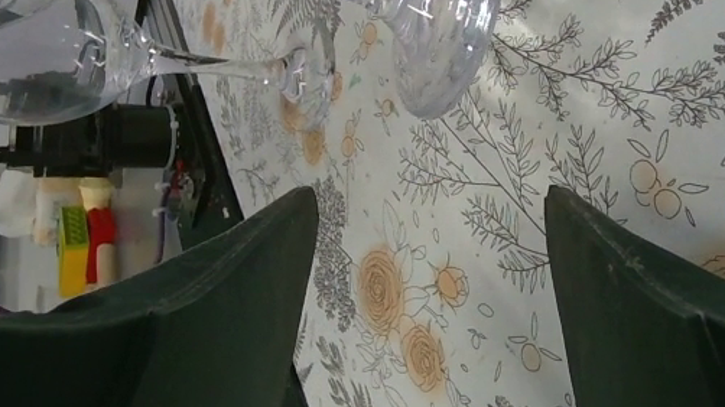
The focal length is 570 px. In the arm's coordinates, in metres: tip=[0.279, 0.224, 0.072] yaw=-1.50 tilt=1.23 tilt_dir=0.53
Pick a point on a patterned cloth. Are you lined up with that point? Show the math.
Patterned cloth: pixel (683, 72)
Where the gripper would land if lowered straight down: (572, 200)
Gap right in the image ≈ 0.041 m
Gap up in the image ≈ 0.035 m
Image right, in the arm's axes = (cos(yaw), sin(yaw)) = (cos(-1.50), sin(-1.50)) = (0.071, -0.997)
Image up, in the arm's axes = (-sin(yaw), cos(yaw)) = (0.997, 0.071)
Move = gap right × image right + gap up × image up = 0.041 × (0.071, -0.997) + 0.035 × (0.997, 0.071) = (0.038, -0.038) m
Goal = tip + move = (0.279, 0.224) + (0.038, -0.038) = (0.317, 0.186) m
Length of the move = √(0.038² + (-0.038)²) = 0.054 m
Lined up (within 0.02 m)? 0.054 ≥ 0.02, so no
